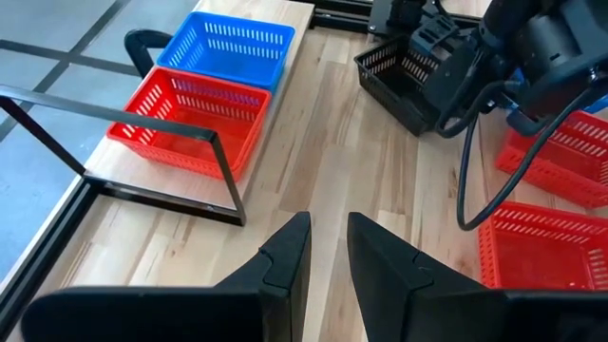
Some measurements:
The spot at (53, 28) — depth in centimetres? No need to be exact. Use a full sentence. The camera sees the spot at (53, 28) at a depth of 194 cm.
Find the depth of the spot at (157, 14). (Unit: centimetres) No need to be exact. Use a full sentence. From the lens, the spot at (157, 14) is about 203 cm away.
What's the distance to the spot at (219, 190) from the camera position in centimetres? No need to be exact. Use a full sentence. As far as I can tell, the spot at (219, 190) is 36 cm from the camera.
Work out how far the spot at (593, 72) is from the camera's viewpoint. (Unit: centimetres) No need to be exact. Use a full sentence. From the viewpoint of this photo, the spot at (593, 72) is 22 cm away.
As seen in the photo, which lies farther from the camera: the spot at (447, 218) or the spot at (92, 142)? Use a full sentence. Of the spot at (447, 218) and the spot at (92, 142), the one sitting further away is the spot at (92, 142).
Estimate the real-world distance between the spot at (157, 14) and the spot at (216, 75). (Unit: centimetres) No need to be exact. Use a full sentence. From the spot at (157, 14) to the spot at (216, 75) it is 210 cm.
distance from camera to the spot at (216, 75) in centimetres? No need to be exact. Use a full sentence. In this image, the depth of the spot at (216, 75) is roughly 38 cm.
